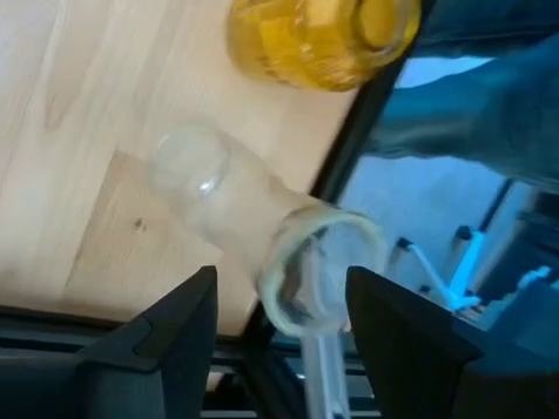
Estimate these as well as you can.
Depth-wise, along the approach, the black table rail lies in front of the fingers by 0.197 metres.
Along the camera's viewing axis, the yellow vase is 0.168 metres out.
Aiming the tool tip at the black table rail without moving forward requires 0.076 metres to the right and 0.018 metres up.
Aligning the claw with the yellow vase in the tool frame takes 0.022 metres to the right and 0.070 metres up.
